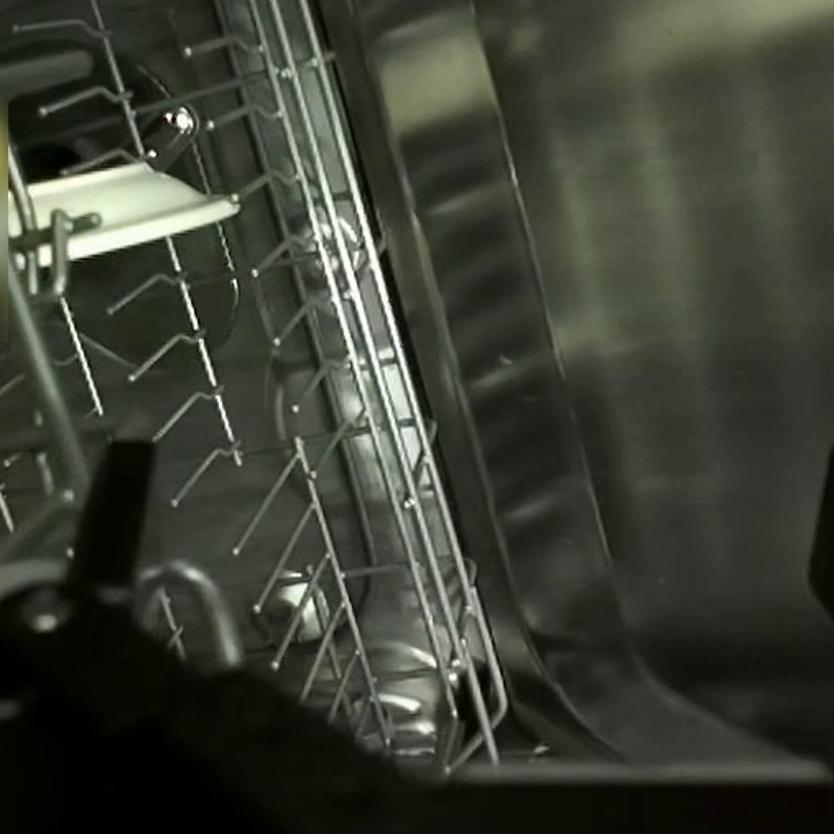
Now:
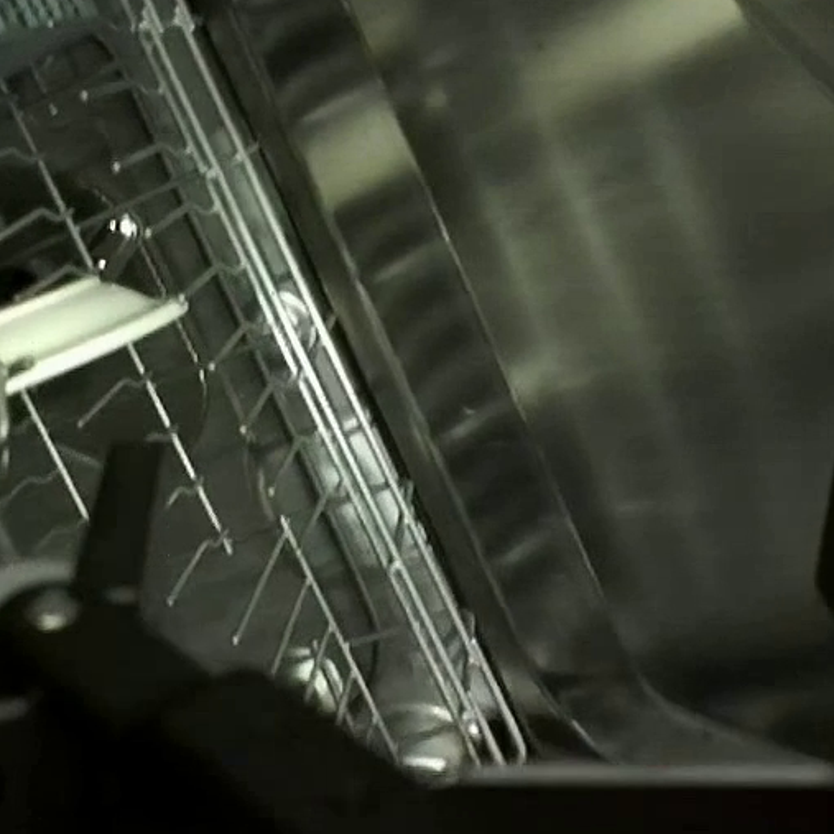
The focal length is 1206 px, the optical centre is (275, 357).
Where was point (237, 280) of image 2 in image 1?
[289, 191]
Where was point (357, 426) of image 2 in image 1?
[392, 357]
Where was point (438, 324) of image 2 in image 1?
[486, 269]
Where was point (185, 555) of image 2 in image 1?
[194, 461]
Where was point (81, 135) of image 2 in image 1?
[148, 19]
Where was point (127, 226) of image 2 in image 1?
[183, 119]
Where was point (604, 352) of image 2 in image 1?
[653, 322]
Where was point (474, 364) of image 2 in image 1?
[520, 313]
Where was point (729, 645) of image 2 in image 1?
[728, 634]
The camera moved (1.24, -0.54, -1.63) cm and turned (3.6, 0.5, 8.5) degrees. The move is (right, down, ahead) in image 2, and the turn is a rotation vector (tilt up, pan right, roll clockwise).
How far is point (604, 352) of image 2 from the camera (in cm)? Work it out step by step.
Match in image 1: (653, 322)
Lens distortion: small
Without the rotation = (653, 322) rotated by (-3.6, -0.5, -8.5) degrees = (637, 343)
Disparity in x = 637 - 604 = 33 px
Pixels from centre = 637 - 275 = 362 px
Depth = (focal length × move right - pixels from centre × move ahead) / disparity = (1206 × 1.24 - 362 × (-1.63)) / 33 = (1495.44 - (-590.06)) / 33 = 2085.5 / 33 = 63.2 cm
